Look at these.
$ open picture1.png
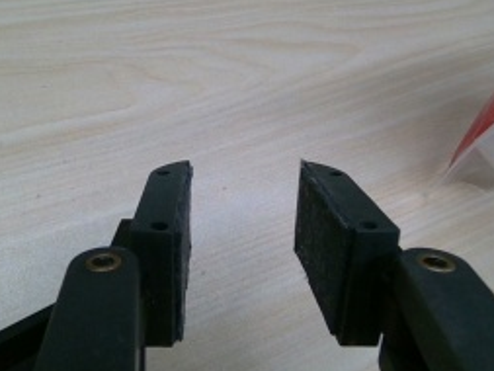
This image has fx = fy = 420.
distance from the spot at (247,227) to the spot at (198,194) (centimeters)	2.1
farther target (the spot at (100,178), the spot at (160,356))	spot at (100,178)
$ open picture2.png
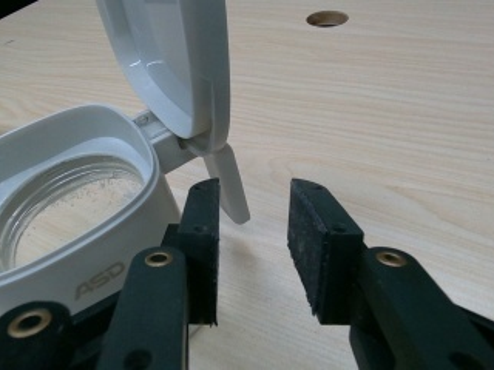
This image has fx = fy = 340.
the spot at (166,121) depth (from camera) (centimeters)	13.4
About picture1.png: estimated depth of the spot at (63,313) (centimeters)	5.9
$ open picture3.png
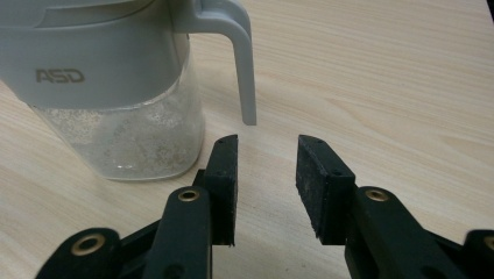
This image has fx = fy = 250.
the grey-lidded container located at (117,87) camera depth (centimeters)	10.1
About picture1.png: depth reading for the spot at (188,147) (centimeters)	16.1
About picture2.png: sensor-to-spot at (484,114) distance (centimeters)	27.3
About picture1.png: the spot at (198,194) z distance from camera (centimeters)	15.0
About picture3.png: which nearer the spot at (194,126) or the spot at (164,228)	spot at (164,228)
